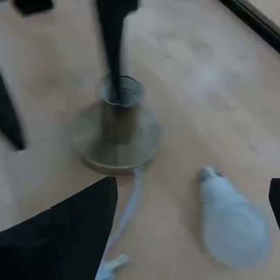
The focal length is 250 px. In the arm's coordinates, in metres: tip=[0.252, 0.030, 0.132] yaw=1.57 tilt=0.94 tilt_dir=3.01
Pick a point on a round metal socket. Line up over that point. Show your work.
Round metal socket: at (116, 135)
Going straight down, the gripper lands at: (155, 247)
Offset right in the image ~ -0.046 m
Offset up in the image ~ 0.102 m
Image right, in the arm's axes = (cos(yaw), sin(yaw)) = (cos(1.57), sin(1.57)) = (0.001, 1.000)
Image up, in the arm's axes = (-sin(yaw), cos(yaw)) = (-1.000, 0.001)
Move = offset right * image right + offset up * image up = -0.046 * (0.001, 1.000) + 0.102 * (-1.000, 0.001) = (-0.102, -0.046) m
New position = tip + move = (0.252, 0.030) + (-0.102, -0.046) = (0.150, -0.016) m
Distance to move = sqrt((-0.102)**2 + (-0.046)**2) = 0.112 m
Lined up to begin with (within 0.02 m)? 0.112 >= 0.02, so no
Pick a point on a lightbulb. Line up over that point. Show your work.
Lightbulb: at (232, 222)
Going straight down, the gripper lands at: (155, 247)
Offset right in the image ~ 0.078 m
Offset up in the image ~ 0.027 m
Image right, in the arm's axes = (cos(yaw), sin(yaw)) = (cos(1.57), sin(1.57)) = (0.001, 1.000)
Image up, in the arm's axes = (-sin(yaw), cos(yaw)) = (-1.000, 0.001)
Move = offset right * image right + offset up * image up = 0.078 * (0.001, 1.000) + 0.027 * (-1.000, 0.001) = (-0.027, 0.078) m
New position = tip + move = (0.252, 0.030) + (-0.027, 0.078) = (0.225, 0.108) m
Distance to move = sqrt((-0.027)**2 + 0.078**2) = 0.083 m
Lined up to begin with (within 0.02 m)? 0.083 >= 0.02, so no
